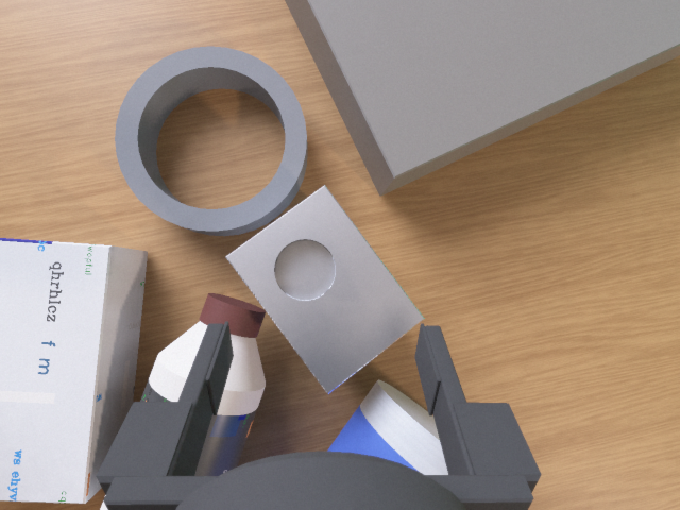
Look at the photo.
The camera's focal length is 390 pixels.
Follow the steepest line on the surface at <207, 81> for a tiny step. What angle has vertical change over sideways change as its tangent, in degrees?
90 degrees
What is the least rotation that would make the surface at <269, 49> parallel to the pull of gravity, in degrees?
90 degrees
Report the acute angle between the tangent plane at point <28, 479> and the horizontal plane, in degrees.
0 degrees
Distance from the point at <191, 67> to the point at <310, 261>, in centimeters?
12.6 cm
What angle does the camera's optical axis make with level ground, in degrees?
85 degrees
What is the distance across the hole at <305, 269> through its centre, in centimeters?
2.6 cm
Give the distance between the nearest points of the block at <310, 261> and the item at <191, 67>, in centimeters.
1.2 cm
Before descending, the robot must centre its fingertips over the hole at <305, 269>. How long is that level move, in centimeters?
2.7 cm
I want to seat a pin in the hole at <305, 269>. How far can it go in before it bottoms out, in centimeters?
0.5 cm
